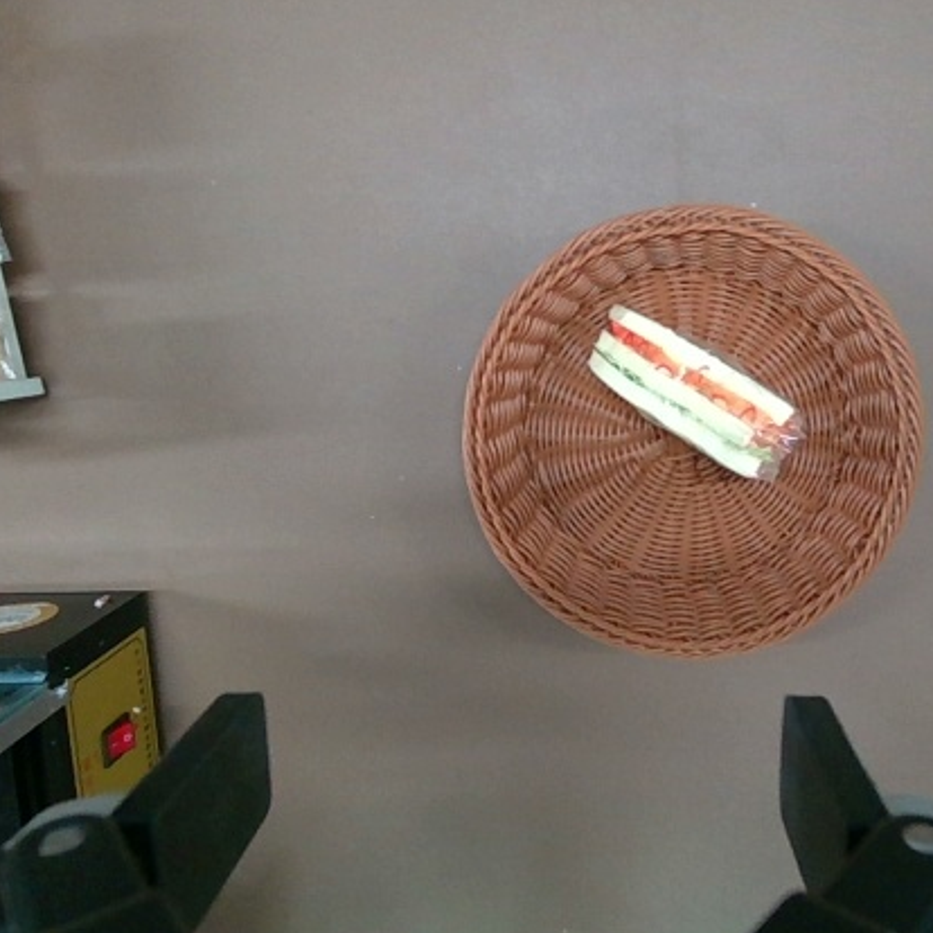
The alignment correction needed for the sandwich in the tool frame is 6.9 centimetres right and 1.3 centimetres up.
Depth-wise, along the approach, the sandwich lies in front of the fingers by 35.6 centimetres.
